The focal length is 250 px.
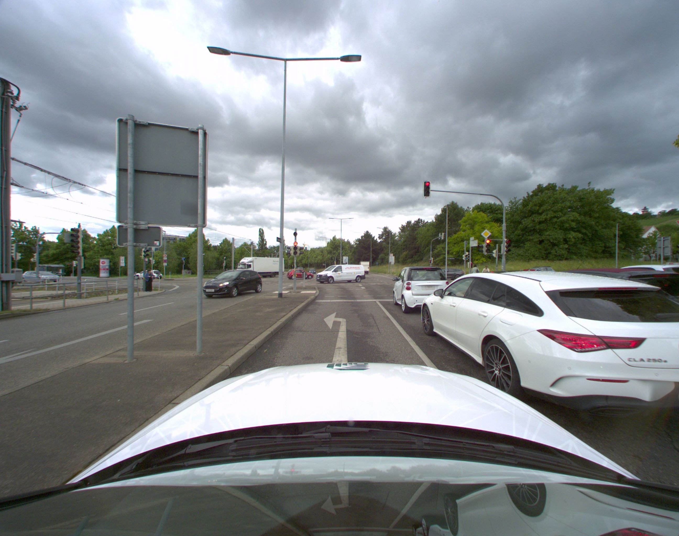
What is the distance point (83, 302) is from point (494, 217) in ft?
242

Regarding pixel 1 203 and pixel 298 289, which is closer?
pixel 1 203

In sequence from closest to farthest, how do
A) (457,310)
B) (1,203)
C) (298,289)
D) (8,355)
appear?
(457,310) → (8,355) → (1,203) → (298,289)

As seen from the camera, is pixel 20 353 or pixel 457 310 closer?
pixel 457 310

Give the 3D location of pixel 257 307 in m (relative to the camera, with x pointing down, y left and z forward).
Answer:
(1.43, 3.06, 8.94)

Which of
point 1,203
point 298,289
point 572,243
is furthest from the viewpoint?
point 572,243

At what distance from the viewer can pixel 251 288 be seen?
49.2 feet

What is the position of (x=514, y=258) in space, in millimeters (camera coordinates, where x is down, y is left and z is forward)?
(-1557, -34416, 51263)

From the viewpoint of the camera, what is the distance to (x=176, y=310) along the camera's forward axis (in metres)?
9.56

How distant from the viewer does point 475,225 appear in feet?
182

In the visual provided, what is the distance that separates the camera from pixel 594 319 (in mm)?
2258

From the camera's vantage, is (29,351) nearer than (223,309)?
Yes

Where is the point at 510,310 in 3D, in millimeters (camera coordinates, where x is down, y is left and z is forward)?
(500, -1921, 2937)

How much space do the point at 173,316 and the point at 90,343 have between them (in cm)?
294

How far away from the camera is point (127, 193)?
13.1 feet

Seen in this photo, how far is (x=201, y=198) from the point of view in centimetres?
410

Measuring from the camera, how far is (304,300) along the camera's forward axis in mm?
10852

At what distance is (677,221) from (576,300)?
18591mm

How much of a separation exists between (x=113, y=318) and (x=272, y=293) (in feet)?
24.7

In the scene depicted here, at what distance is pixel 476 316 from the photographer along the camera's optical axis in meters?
3.45

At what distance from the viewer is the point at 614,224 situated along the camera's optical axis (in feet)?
162

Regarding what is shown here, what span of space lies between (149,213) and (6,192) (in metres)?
10.3

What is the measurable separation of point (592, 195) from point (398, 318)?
61.1 metres
